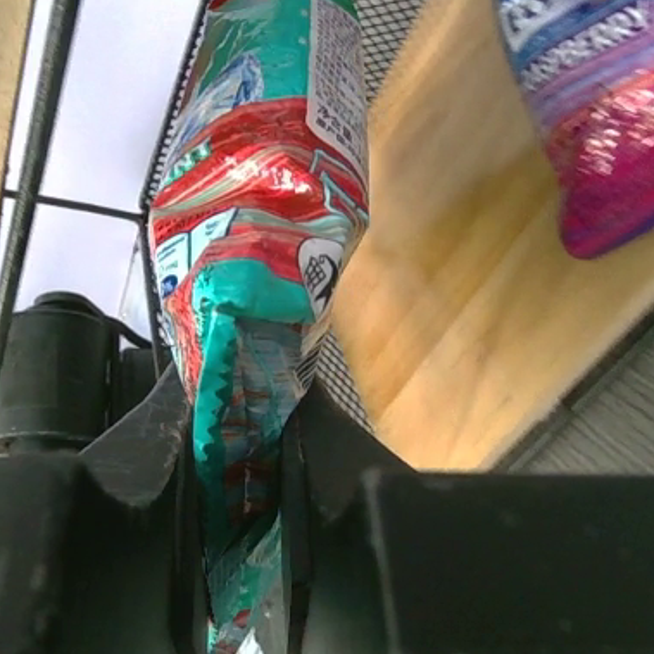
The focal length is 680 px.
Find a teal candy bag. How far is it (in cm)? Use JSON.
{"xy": [257, 214], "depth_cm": 10.4}
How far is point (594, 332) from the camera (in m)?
0.173
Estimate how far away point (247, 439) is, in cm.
10.3
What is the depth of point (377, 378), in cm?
25.6
